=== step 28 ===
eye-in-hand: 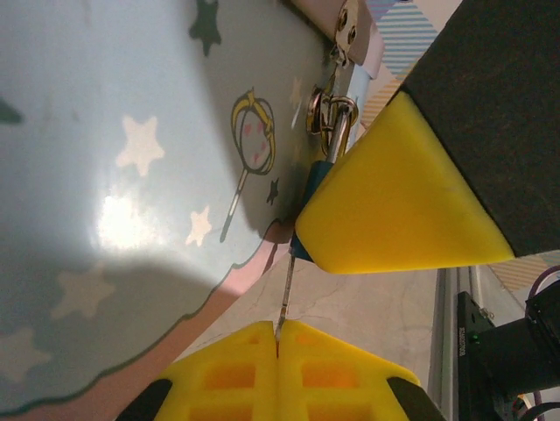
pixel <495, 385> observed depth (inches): 12.7
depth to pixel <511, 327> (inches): 13.1
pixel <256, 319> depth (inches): 7.8
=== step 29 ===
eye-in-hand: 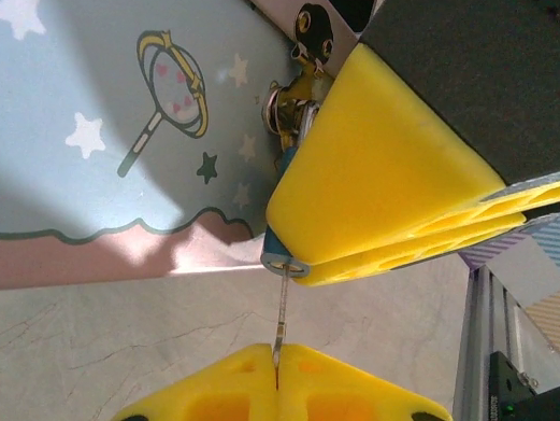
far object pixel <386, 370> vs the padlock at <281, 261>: pixel <386, 370>
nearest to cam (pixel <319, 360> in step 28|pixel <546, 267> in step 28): pixel <319, 360> in step 28
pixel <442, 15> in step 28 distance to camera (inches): 20.8
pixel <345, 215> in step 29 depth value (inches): 3.0
